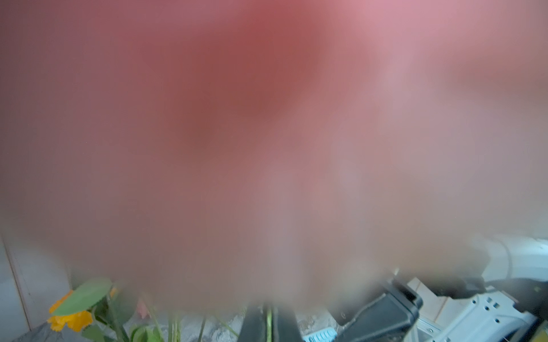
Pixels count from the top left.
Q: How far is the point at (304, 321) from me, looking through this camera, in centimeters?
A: 54.1 centimeters.
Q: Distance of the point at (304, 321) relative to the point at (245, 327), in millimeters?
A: 596 millimeters.
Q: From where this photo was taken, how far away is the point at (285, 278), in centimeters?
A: 26.5 centimeters.
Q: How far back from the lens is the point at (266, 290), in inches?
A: 10.1 inches.
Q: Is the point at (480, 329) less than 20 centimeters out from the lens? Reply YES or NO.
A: NO.
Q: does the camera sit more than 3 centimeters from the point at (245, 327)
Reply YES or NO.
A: YES.
